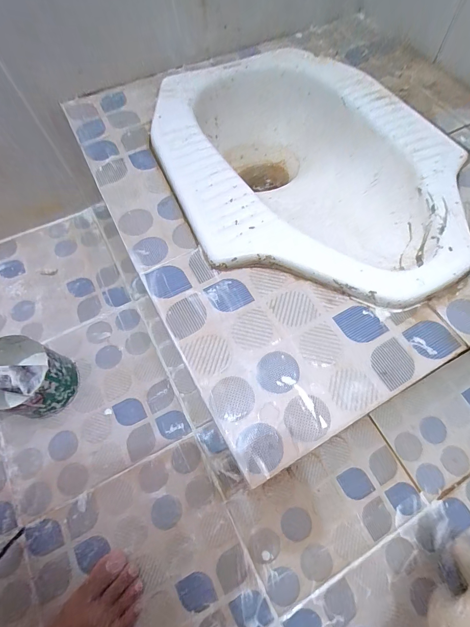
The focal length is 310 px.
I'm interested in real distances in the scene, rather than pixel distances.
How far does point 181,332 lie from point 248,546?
0.306 meters

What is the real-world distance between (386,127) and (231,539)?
1.943 ft

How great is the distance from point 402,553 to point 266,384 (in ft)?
1.079

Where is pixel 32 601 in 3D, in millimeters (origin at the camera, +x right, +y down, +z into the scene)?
(-250, 358, 375)

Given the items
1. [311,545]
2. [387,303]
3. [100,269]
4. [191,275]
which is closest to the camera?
[387,303]

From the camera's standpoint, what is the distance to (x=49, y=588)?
0.380m

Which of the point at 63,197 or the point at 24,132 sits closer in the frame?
the point at 24,132

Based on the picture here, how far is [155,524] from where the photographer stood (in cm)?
40.1

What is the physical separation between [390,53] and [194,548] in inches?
31.43

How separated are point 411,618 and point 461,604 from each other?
16.0cm

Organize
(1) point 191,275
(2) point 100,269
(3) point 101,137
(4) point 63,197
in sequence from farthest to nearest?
(4) point 63,197 > (2) point 100,269 > (3) point 101,137 > (1) point 191,275

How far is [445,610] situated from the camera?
245 millimetres

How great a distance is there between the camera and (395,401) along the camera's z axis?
45.5cm

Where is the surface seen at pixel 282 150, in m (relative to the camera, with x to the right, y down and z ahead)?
(0.089, -0.294, 0.573)

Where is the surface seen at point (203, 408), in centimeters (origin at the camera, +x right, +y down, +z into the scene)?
(-4.7, 14.8, 46.8)

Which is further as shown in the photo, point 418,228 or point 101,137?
point 101,137

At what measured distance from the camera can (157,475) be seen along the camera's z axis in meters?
0.429

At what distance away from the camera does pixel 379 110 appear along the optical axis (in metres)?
0.435

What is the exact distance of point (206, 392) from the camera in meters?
0.286

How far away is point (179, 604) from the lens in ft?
1.190

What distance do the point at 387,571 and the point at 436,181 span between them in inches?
19.59

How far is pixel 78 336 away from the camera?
0.542 meters

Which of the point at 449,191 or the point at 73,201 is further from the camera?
the point at 73,201
